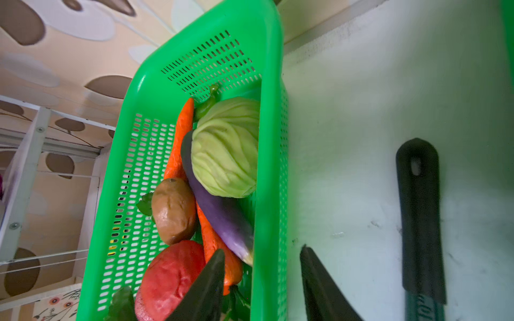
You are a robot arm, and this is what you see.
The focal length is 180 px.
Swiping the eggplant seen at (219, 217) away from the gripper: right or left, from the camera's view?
Left
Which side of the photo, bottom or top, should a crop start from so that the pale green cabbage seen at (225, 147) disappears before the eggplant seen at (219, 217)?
Top
